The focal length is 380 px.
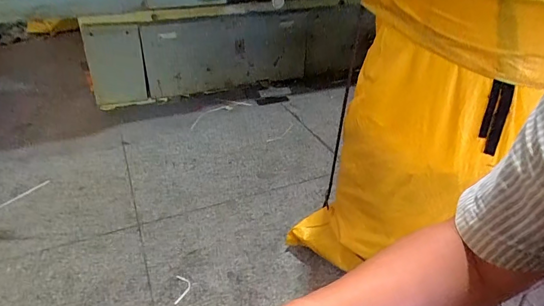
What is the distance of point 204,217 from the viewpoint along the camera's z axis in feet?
5.30

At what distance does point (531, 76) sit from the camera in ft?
2.58

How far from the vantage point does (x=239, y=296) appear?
127.5 centimetres

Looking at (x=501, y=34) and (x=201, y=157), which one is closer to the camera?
(x=501, y=34)

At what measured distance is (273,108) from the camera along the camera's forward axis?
8.698 feet

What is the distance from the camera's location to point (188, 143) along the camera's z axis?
2.11 m

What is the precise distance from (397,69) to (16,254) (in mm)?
1503

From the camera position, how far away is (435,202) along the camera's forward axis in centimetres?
96.3

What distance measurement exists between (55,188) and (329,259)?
1.31m

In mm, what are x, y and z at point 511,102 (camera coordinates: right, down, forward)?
(513, -109, 809)

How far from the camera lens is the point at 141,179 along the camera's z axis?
1884 millimetres

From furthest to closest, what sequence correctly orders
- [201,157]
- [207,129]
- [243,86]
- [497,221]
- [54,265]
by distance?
[243,86] > [207,129] > [201,157] > [54,265] > [497,221]

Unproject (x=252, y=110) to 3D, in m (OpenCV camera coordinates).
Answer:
(-0.128, -0.281, 2.520)

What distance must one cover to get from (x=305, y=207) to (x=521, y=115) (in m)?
1.01

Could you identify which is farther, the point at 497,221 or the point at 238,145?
the point at 238,145

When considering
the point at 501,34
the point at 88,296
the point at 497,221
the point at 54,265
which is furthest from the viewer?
the point at 54,265

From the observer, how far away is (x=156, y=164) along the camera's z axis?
199.2 cm

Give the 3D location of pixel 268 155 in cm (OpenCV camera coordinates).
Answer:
(-2.0, 1.2, 197.9)

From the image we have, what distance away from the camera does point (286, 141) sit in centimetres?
210.3

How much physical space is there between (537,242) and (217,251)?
1.27 meters

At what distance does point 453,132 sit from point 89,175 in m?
1.64

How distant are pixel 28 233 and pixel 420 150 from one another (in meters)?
1.52

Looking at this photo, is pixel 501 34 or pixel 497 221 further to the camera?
pixel 501 34
